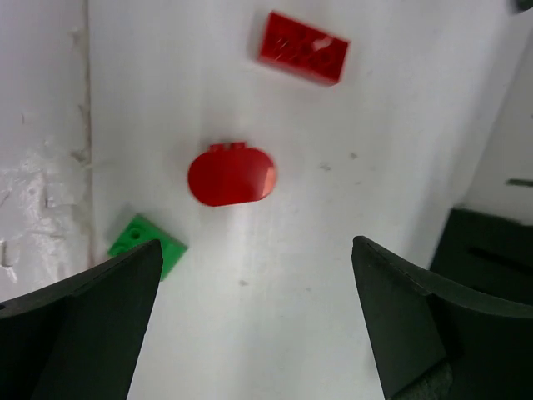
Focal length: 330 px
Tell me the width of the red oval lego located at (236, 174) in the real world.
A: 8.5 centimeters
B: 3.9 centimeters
B
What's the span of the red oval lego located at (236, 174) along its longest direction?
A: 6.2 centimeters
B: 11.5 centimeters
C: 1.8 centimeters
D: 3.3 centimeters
A
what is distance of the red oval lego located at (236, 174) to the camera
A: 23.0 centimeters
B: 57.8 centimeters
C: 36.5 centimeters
A
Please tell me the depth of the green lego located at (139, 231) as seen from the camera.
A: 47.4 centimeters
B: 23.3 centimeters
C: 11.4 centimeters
B
